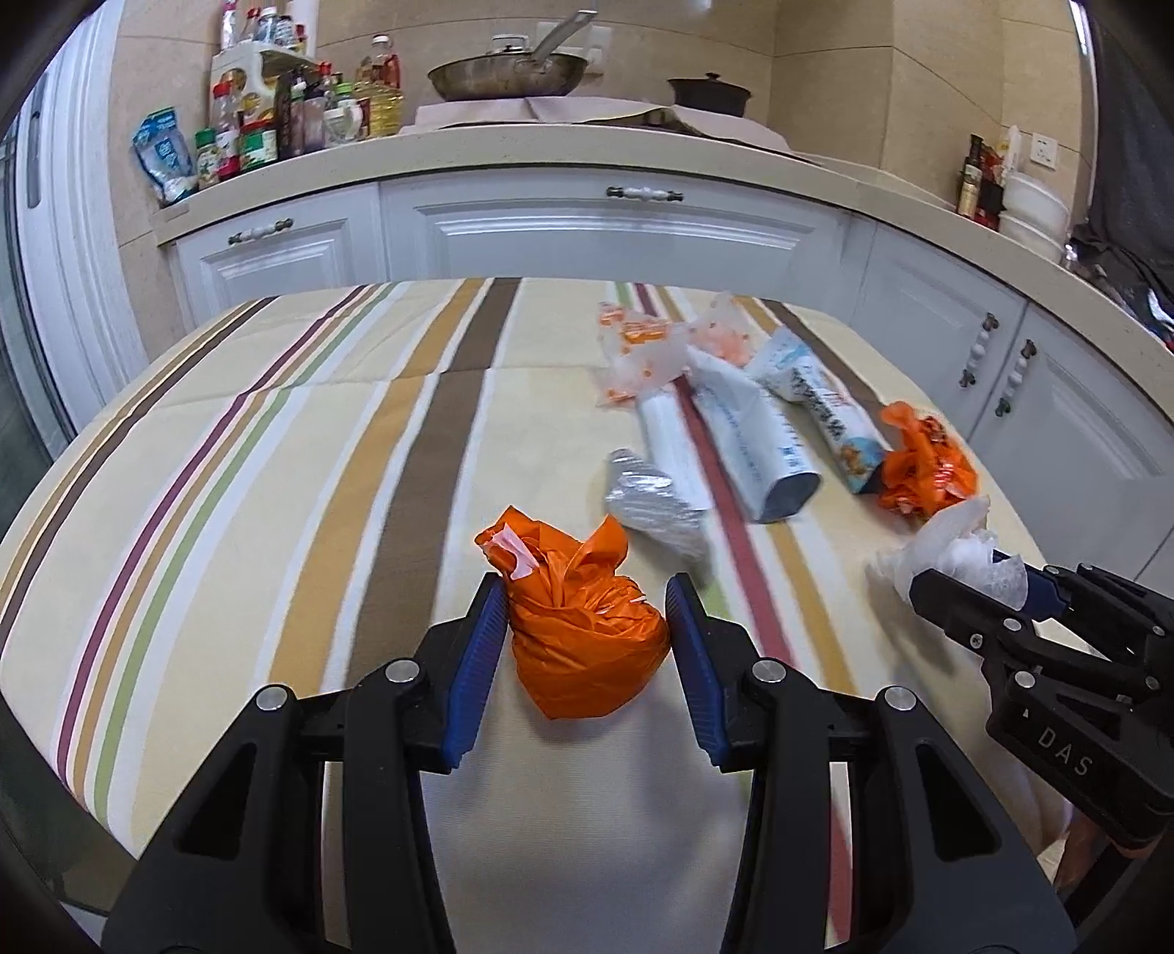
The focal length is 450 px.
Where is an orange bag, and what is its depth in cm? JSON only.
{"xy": [588, 641], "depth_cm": 9.9}
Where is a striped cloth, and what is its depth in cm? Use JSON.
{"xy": [275, 508], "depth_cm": 18.1}
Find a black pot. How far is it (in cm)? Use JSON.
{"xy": [706, 94], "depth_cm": 66.8}
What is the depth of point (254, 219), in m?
0.462
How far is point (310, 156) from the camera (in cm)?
42.9
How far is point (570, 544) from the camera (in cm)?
12.0
